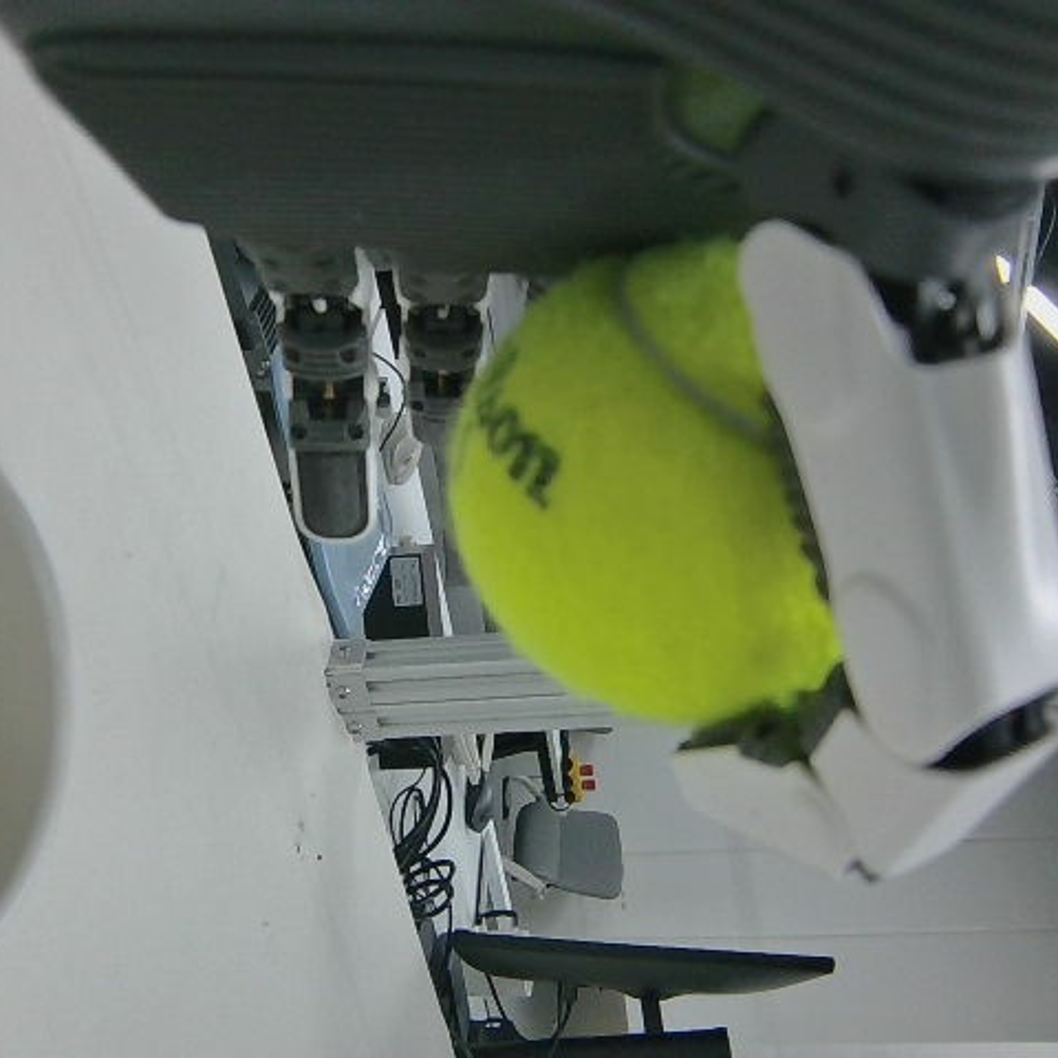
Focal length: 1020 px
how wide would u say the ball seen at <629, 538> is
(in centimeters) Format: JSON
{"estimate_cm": 3.7}

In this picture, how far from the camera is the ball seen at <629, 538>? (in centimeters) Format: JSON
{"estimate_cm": 10.4}

